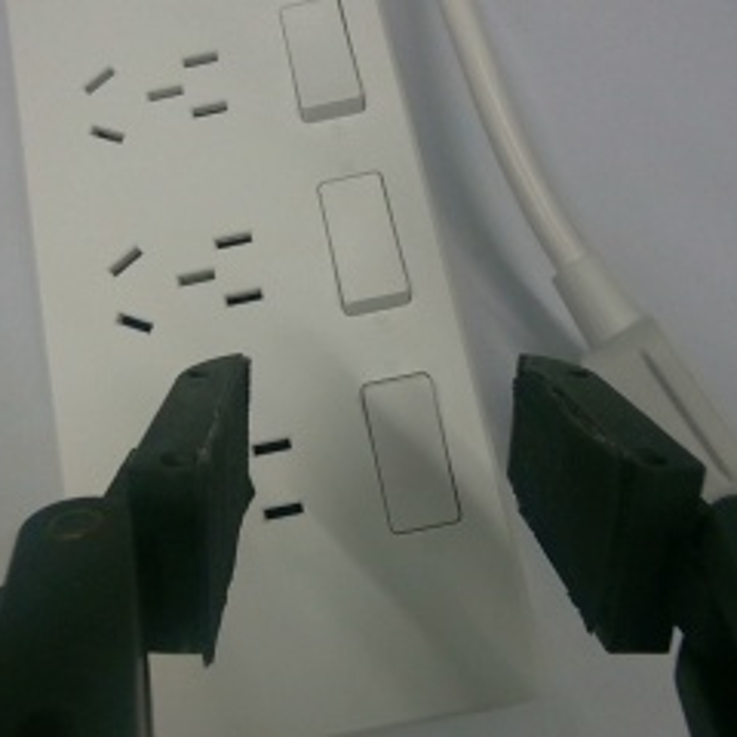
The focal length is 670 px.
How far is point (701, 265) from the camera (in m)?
0.156
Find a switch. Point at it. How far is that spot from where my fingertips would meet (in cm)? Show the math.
Where the fingertips would meet: pixel (374, 406), depth ≈ 11.2 cm
Switch: pixel (409, 452), depth ≈ 12.9 cm
Forward = object depth − fingertip depth = 12.9 − 11.2 = 1.7 cm
Right of the fingertips ≈ 0.8 cm
Down from the fingertips ≈ 1.0 cm
Total distance = √(forward² + right² + down²) = √(1.7² + 0.8² + 1.0²) = 2.1 cm
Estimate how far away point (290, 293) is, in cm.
13.7
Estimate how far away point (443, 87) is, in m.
0.169
